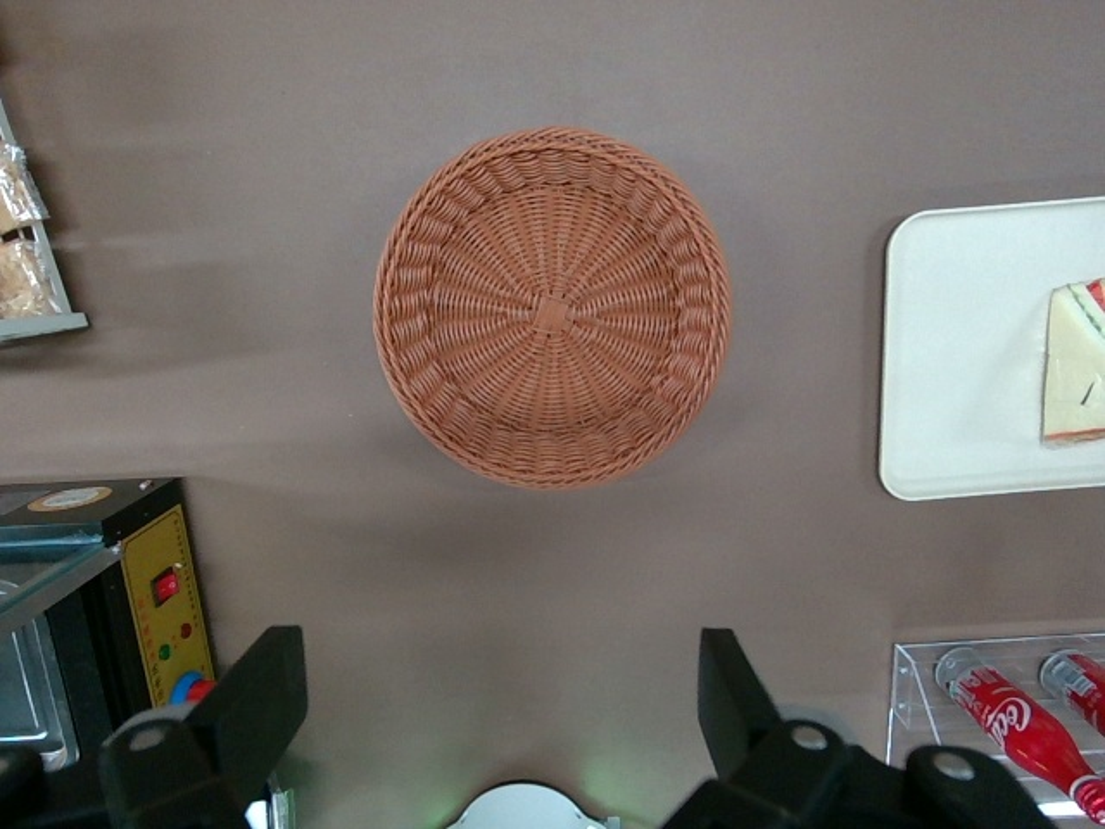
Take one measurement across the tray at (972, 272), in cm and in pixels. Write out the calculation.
Physical size ≈ 26.6 cm
Opposite edges: (992, 206), (992, 493)
Size in the image = 493 - 206 = 287 px
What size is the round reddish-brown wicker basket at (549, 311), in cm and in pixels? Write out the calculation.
Physical size ≈ 29.1 cm
Opposite edges: (552, 128), (552, 487)
Size in the image = 487 - 128 = 359 px
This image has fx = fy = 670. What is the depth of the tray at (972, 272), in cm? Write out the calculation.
Depth = focal length × physical size / size in the image = 670 × 26.6 / 287 = 62.1 cm
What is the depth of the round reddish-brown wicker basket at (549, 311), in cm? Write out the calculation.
Depth = focal length × physical size / size in the image = 670 × 29.1 / 359 = 54.3 cm
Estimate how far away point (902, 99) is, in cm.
56.2
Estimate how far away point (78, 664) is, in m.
0.530
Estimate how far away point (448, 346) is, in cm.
59.8
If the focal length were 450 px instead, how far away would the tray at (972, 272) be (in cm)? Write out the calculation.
Depth = focal length × physical size / size in the image = 450 × 26.6 / 287 = 41.7 cm
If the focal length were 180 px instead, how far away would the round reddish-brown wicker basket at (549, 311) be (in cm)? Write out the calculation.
Depth = focal length × physical size / size in the image = 180 × 29.1 / 359 = 14.6 cm
